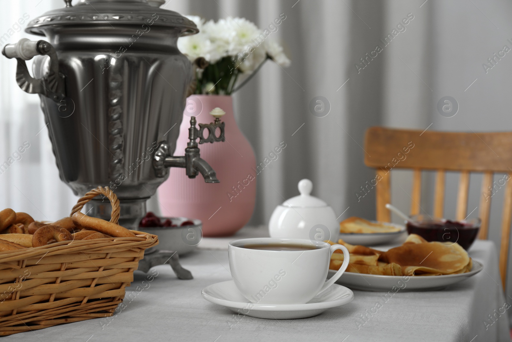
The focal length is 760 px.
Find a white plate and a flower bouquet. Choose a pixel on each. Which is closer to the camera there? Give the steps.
White plate: at (276, 310), depth: about 76.8 cm
Flower bouquet: at (230, 53), depth: about 124.3 cm
Depths: 76.8 < 124.3
Answer: white plate
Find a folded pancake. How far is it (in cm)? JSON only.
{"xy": [428, 258], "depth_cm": 91.6}
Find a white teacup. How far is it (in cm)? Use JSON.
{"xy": [282, 269], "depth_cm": 77.9}
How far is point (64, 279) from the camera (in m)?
0.765
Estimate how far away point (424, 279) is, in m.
0.868
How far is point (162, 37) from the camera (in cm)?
96.1
